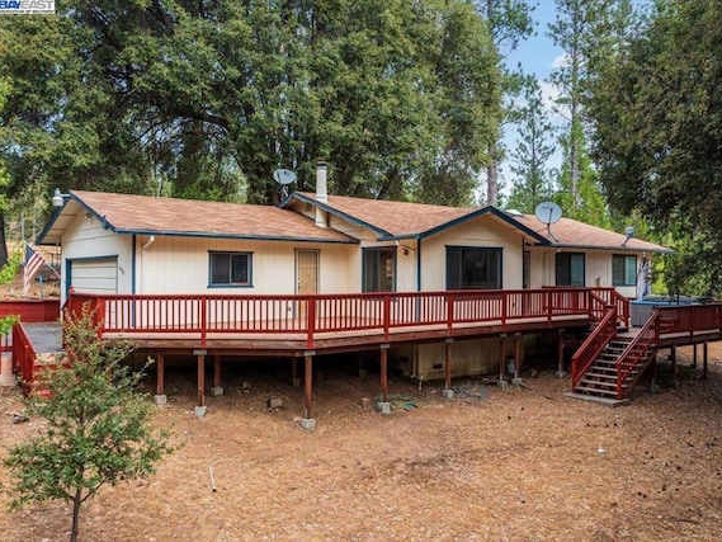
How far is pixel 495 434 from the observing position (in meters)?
10.4

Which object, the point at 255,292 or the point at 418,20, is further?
the point at 418,20

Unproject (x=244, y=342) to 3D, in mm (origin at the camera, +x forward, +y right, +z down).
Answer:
(10477, -2273, 1387)

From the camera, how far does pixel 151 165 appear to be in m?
25.2

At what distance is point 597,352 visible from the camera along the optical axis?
1379cm

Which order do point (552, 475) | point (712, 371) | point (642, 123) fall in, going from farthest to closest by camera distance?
point (712, 371) > point (642, 123) > point (552, 475)

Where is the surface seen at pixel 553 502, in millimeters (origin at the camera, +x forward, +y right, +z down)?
(7680, 2819, 3373)

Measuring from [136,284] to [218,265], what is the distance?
1955 mm

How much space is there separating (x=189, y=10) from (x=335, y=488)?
23625mm

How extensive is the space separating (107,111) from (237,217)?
11.8 metres

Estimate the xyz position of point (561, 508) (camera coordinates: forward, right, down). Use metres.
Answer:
(7.49, 2.86, 3.38)

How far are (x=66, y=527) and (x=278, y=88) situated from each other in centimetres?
1948

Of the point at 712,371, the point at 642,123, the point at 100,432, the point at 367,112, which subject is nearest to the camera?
the point at 100,432

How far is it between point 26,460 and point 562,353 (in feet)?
43.4

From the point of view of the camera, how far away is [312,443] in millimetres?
9567

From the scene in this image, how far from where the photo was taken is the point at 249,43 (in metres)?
22.4

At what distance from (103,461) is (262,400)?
228 inches

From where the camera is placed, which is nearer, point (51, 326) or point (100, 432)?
point (100, 432)

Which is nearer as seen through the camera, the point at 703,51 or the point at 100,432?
the point at 100,432

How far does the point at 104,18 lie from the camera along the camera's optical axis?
2297 cm

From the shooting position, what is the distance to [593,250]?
61.2 ft

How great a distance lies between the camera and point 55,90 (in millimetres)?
19983

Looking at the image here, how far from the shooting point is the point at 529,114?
125 ft
